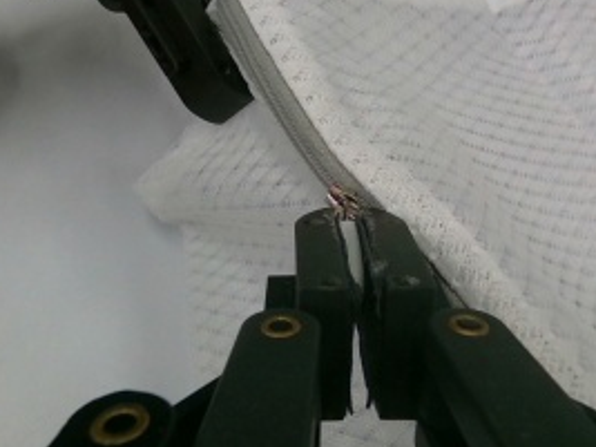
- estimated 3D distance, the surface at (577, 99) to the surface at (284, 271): 11.7 centimeters.
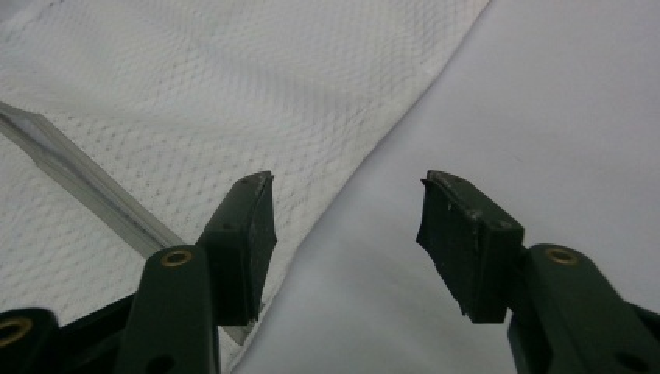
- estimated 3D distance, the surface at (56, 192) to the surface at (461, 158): 20.3 centimeters.
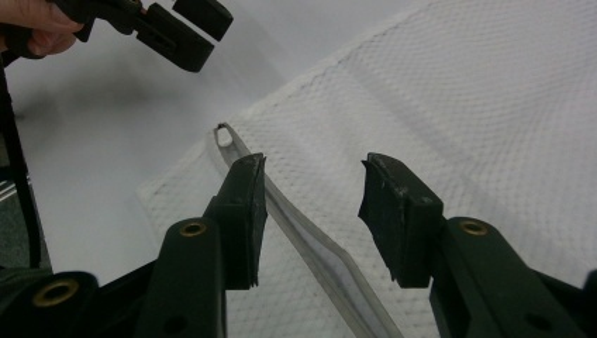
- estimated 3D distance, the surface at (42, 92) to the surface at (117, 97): 8.8 centimeters.
